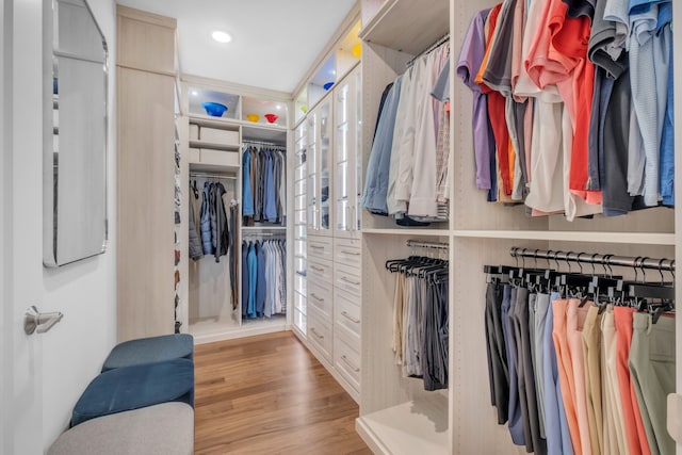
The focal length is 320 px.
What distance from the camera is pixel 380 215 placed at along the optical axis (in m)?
1.66

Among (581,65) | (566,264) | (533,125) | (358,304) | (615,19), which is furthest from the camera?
(358,304)

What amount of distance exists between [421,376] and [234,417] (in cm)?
112

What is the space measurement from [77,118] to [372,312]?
156cm

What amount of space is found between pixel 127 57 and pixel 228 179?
1.50 metres

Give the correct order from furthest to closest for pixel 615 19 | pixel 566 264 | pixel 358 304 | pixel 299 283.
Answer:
1. pixel 299 283
2. pixel 358 304
3. pixel 566 264
4. pixel 615 19

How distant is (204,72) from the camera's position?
289 centimetres

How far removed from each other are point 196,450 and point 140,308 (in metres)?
1.00

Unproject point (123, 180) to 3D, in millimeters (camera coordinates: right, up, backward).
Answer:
(-1415, 304, -2059)

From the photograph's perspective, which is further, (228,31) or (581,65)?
(228,31)

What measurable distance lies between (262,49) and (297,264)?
77.1 inches

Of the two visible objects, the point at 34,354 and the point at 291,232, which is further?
the point at 291,232

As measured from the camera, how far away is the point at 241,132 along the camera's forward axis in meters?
3.11

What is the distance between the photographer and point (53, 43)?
1.07 meters

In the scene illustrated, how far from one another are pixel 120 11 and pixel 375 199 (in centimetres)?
210

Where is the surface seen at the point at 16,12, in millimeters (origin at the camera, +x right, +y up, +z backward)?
(-664, 440, -648)

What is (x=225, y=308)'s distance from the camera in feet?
11.3

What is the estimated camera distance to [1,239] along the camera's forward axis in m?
0.62

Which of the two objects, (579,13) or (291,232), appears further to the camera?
(291,232)

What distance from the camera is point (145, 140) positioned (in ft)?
6.94

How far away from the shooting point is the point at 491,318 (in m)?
1.09

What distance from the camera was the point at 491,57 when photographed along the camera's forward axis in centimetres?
94

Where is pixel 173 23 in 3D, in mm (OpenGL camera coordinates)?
(-1153, 1398, -2178)
